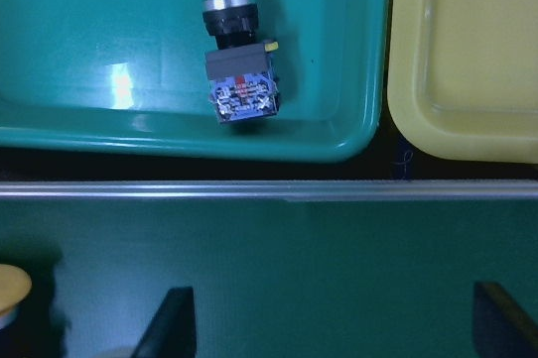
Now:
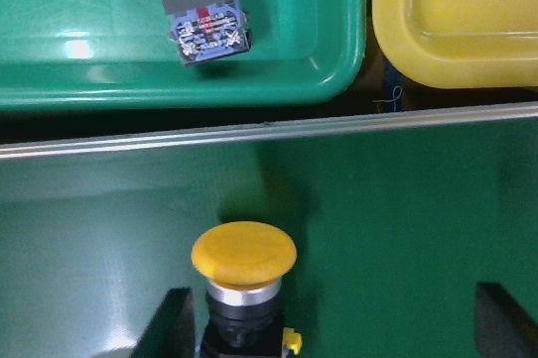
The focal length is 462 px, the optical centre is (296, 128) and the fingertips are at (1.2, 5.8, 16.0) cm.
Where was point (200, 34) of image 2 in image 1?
[235, 97]
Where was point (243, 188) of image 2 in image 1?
[261, 241]
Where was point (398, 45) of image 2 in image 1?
[408, 117]
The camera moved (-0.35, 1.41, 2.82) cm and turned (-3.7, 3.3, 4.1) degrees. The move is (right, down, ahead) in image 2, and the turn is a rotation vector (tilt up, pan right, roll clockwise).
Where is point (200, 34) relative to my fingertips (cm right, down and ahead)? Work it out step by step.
Match in image 1: (235, 97)
Lens distortion: small
Corrected for the turn = (235, 97) rotated by (3.7, -3.3, -4.1) degrees = (204, 72)
Disparity in y = 72 − 34 = 38 px
Pixels from centre = 72 − 128 = -56 px
Depth = (focal length × move down − pixels from centre × move ahead) ÷ disparity = (462 × 1.41 − (-56) × 2.82) ÷ 38 = (651.42 − (-157.92)) ÷ 38 = 809.34 ÷ 38 = 21.3 cm
Right of the camera = (x − centre x) × depth ÷ focal length = (200 − 296) × 21.3 ÷ 462 = -4.4 cm
Down from the camera = (y − centre y) × depth ÷ focal length = (34 − 128) × 21.3 ÷ 462 = -4.3 cm
From the fingertips = (right, down, depth) − fingertips = (-4.4, -4.3, 21.3) − (1.2, 5.8, 16.0) = (-5.6, -10.1, 5.3) cm
Between the fingers? no
